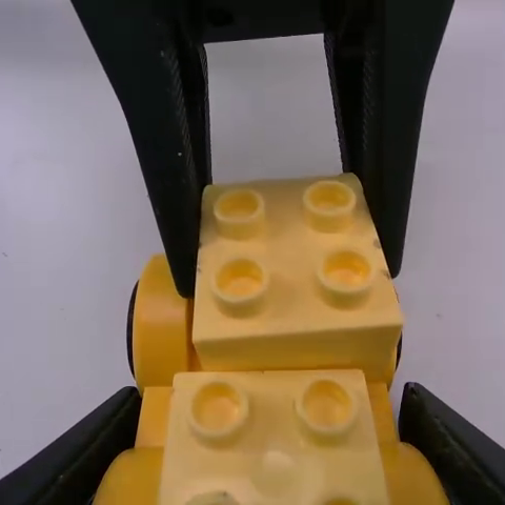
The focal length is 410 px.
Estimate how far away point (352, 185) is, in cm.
8.1
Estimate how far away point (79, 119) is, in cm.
19.7
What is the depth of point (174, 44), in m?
0.070
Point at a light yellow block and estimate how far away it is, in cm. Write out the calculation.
Location: (258, 437)
Edges: (167, 437), (376, 437)
Apparent size = 376 - 167 = 209 px
Real size ≈ 3.0 cm
Distance = focal length · real size / apparent size = 410 · 3.0 / 209 = 5.9 cm
